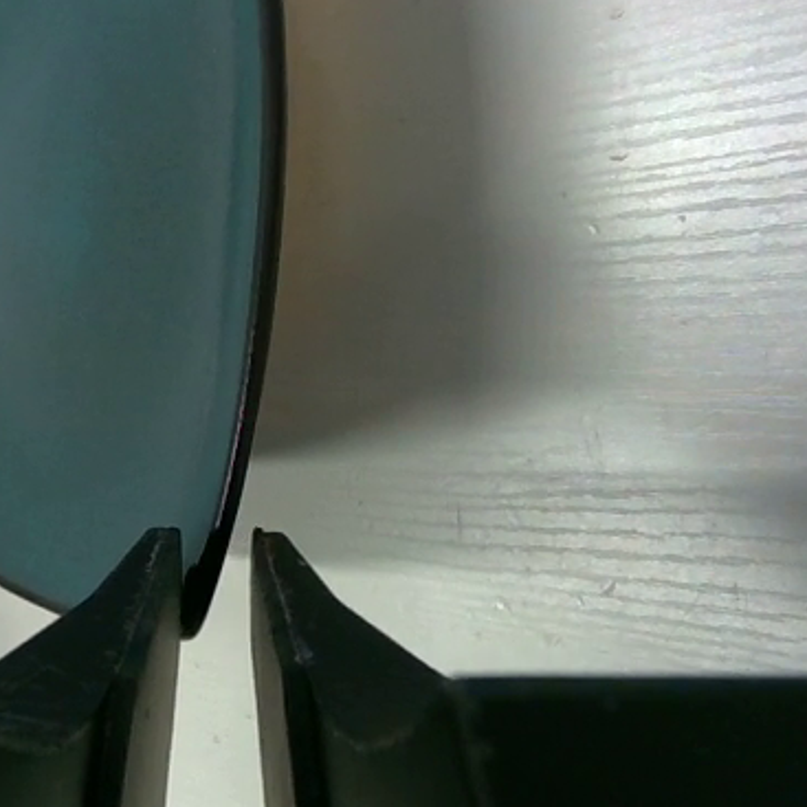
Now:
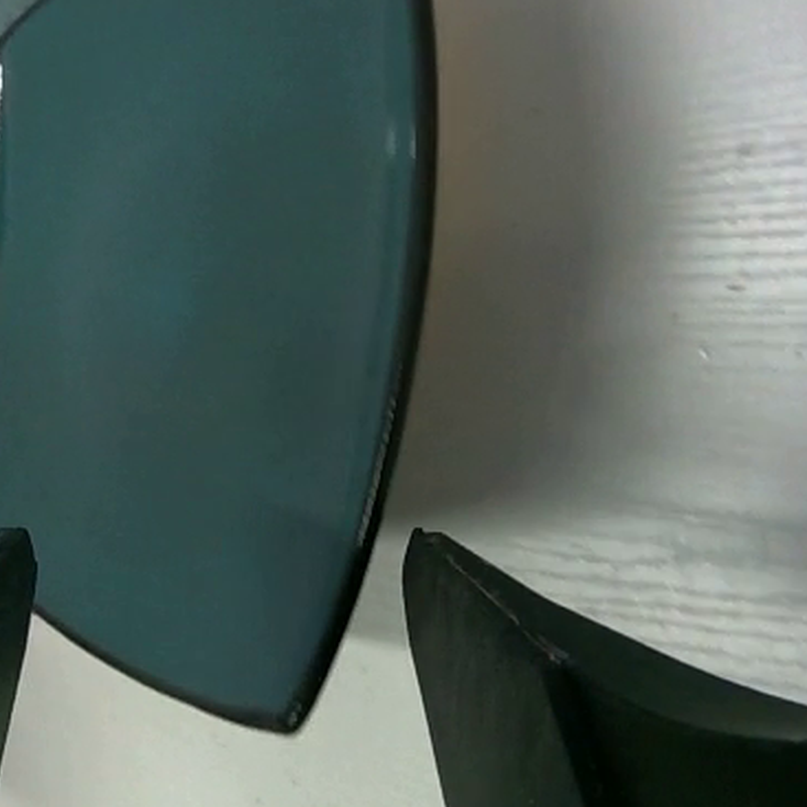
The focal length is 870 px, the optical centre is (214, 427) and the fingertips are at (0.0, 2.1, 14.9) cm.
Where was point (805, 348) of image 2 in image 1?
[688, 211]
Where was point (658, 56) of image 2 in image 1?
out of view
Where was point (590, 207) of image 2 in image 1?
[475, 93]
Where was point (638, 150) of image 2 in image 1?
[516, 28]
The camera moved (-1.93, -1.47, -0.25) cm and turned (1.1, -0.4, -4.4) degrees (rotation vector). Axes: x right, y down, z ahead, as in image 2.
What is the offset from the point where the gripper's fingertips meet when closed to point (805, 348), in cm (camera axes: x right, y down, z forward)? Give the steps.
In image 1: (688, 211)
Lens distortion: small
Corrected for the turn = (688, 211) rotated by (-1.1, 0.4, 4.4) degrees = (708, 265)
Parallax in x = 708 - 805 = -97 px
Pixels from centre = 708 - 214 = 494 px
Depth = (focal length × move right - pixels from centre × move ahead) / parallax = (870 × (-1.93) - 494 × (-0.25)) / (-97) = (-1679.1 - (-123.5)) / (-97) = -1555.6 / (-97) = 16.0 cm
Right of the camera ≈ 11.0 cm
Down from the camera ≈ -1.5 cm
From the fingertips = (right, down, depth) - fingertips = (11.0, -1.5, 16.0) - (0.0, 2.1, 14.9) = (11.0, -3.6, 1.1) cm
Would closing now pinch that exact spot? no
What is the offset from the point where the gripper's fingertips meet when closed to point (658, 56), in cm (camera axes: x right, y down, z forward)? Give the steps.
In image 1: out of view, so can't triangulate
Estimated depth ≈ 17.0 cm
Right of the camera ≈ 8.8 cm
Down from the camera ≈ -7.4 cm
From the fingertips = (right, down, depth) - fingertips = (8.8, -7.4, 17.0) - (0.0, 2.1, 14.9) = (8.8, -9.5, 2.1) cm
Would closing now pinch that exact spot? no
